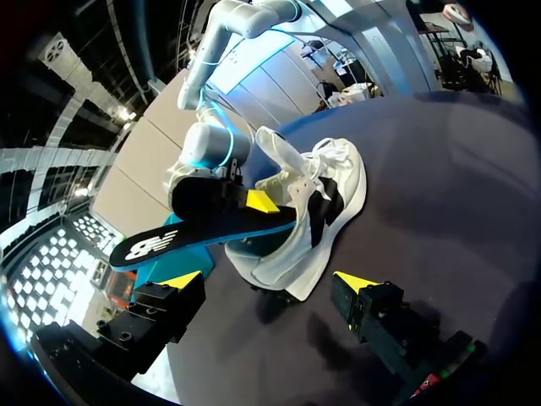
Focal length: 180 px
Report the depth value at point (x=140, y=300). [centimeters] 6.0
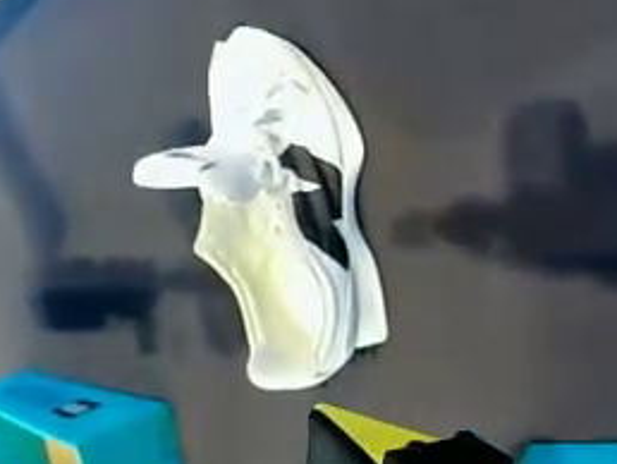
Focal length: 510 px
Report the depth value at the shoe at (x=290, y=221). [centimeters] 34.7
